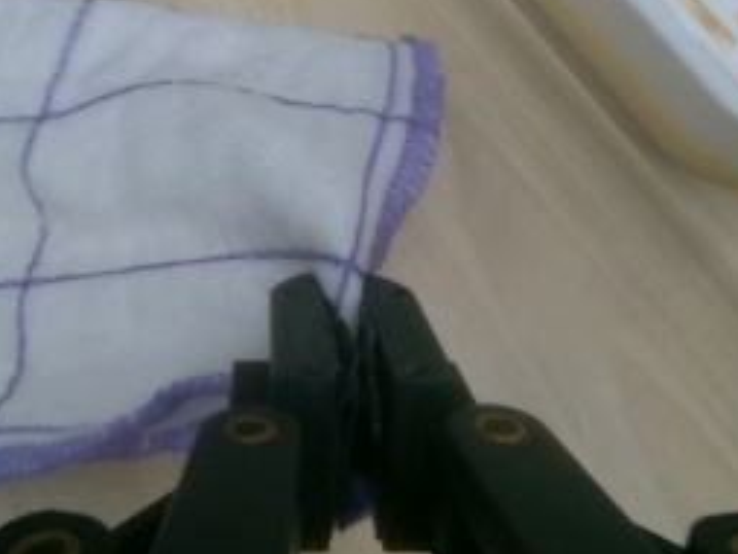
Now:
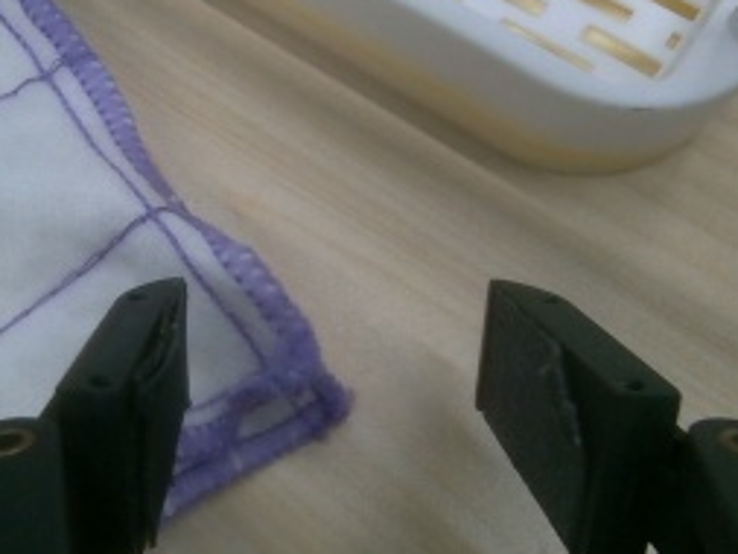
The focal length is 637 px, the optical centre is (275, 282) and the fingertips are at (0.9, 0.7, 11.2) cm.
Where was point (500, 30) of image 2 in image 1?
[696, 49]
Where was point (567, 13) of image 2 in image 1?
out of view
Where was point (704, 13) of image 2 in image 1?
out of view
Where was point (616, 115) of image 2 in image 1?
out of view
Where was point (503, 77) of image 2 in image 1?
[684, 84]
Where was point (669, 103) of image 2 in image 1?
out of view
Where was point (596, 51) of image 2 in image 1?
out of view
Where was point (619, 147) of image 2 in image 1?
out of view
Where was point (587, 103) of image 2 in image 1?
out of view
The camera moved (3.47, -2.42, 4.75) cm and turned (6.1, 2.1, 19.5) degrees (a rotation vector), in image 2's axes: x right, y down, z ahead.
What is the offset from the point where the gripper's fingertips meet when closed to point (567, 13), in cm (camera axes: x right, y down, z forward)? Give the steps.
Same point in image 1: out of view, so can't triangulate
Depth by eye ≈ 13.5 cm
Right of the camera = (x - centre x) × depth / focal length = (567 - 275) × 13.5 / 637 = 6.2 cm
Down from the camera = (y - centre y) × depth / focal length = (13 - 282) × 13.5 / 637 = -5.7 cm
From the fingertips = (right, down, depth) - fingertips = (6.2, -5.7, 13.5) - (0.9, 0.7, 11.2) = (5.3, -6.4, 2.3) cm
Would the fingertips close on that exact spot? no
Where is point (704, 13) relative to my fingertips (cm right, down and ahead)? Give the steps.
Same point in image 1: out of view, so can't triangulate
Depth by eye ≈ 12.9 cm
Right of the camera = (x - centre x) × depth / focal length = (704 - 275) × 12.9 / 637 = 8.7 cm
Down from the camera = (y - centre y) × depth / focal length = (13 - 282) × 12.9 / 637 = -5.4 cm
From the fingertips = (right, down, depth) - fingertips = (8.7, -5.4, 12.9) - (0.9, 0.7, 11.2) = (7.8, -6.1, 1.7) cm
Would the fingertips close on that exact spot? no
